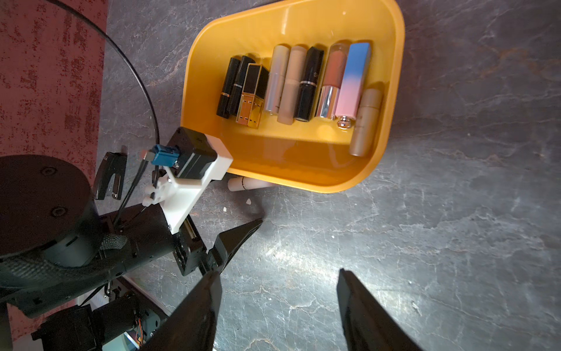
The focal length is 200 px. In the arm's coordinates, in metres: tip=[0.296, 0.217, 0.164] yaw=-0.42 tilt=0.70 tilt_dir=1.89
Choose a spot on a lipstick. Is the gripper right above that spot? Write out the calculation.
Lipstick: pixel (234, 62)
Spot straight below the gripper: (343, 223)
Error right in the image ≈ -0.142 m
Error up in the image ≈ 0.200 m
Image right, in the arm's axes = (cos(yaw), sin(yaw)) = (cos(-0.42), sin(-0.42)) = (0.913, -0.408)
Image up, in the arm's axes = (-sin(yaw), cos(yaw)) = (0.408, 0.913)
Move = error right × image right + error up × image up = -0.142 × (0.913, -0.408) + 0.200 × (0.408, 0.913) = (-0.048, 0.241) m
Goal = tip + move = (0.296, 0.217) + (-0.048, 0.241) = (0.248, 0.458) m
Distance to move = √((-0.048)² + 0.241²) = 0.246 m
Lined up (within 0.02 m)? 0.246 ≥ 0.02, so no
